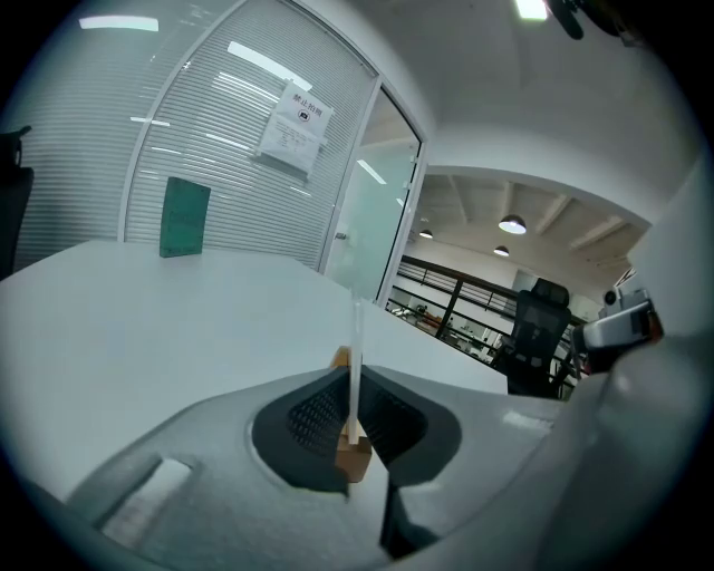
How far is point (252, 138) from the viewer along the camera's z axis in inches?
23.24

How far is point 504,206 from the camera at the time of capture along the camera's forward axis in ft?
11.430

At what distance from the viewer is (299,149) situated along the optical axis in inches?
30.06

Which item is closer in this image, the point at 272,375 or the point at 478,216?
the point at 272,375

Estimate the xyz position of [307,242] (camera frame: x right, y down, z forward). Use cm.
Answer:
(-29.7, -25.6, 103.2)

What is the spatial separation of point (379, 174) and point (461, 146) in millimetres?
1053

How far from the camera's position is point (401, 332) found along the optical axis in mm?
386

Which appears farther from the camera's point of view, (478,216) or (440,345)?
(478,216)

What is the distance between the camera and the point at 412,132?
1441mm

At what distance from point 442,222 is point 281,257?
603.6cm

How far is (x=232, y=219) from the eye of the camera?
0.681m

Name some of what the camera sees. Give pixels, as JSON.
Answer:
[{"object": "green book", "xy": [183, 218]}, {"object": "card", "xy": [355, 357]}, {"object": "holder", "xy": [353, 456]}]

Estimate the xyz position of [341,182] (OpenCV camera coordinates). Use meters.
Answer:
(-0.083, -0.682, 1.041)

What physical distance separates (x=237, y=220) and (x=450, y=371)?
98.7cm

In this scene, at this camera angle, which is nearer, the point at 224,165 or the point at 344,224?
the point at 224,165

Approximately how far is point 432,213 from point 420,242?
3.797 feet

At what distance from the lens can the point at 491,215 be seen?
4227 mm

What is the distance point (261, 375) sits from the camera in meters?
0.167
